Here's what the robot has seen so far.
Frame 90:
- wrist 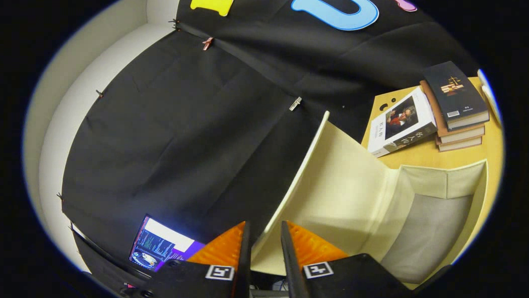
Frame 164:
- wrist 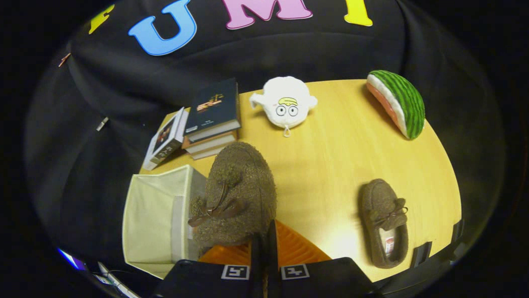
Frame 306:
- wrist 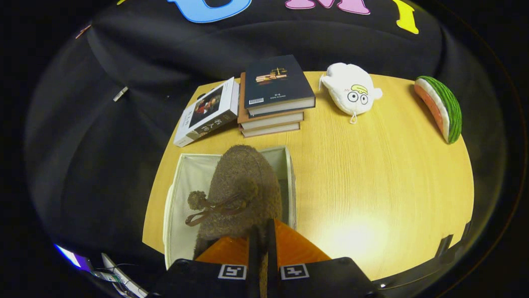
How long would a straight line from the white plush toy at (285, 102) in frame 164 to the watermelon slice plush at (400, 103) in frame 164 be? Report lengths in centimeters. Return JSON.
{"answer_cm": 33.7}
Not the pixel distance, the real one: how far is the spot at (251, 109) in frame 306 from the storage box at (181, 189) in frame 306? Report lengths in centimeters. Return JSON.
{"answer_cm": 25.7}
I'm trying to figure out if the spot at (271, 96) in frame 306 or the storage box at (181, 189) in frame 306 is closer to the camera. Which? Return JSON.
{"answer": "storage box at (181, 189) in frame 306"}
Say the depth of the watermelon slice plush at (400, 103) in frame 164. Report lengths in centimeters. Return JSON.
{"answer_cm": 32.8}
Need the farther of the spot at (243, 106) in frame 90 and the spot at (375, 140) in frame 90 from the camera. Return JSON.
{"answer": "spot at (243, 106) in frame 90"}
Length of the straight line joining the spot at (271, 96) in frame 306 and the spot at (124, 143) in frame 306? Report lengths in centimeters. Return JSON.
{"answer_cm": 84.4}
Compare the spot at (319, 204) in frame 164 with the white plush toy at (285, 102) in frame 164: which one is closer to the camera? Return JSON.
{"answer": "spot at (319, 204) in frame 164"}
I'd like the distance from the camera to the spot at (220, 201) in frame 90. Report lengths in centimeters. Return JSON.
{"answer_cm": 78.6}
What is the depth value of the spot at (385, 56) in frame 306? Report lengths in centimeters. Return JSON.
{"answer_cm": 48.0}
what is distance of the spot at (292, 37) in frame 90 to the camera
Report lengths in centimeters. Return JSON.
{"answer_cm": 63.5}
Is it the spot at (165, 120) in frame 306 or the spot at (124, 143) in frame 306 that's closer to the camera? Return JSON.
{"answer": "spot at (124, 143) in frame 306"}
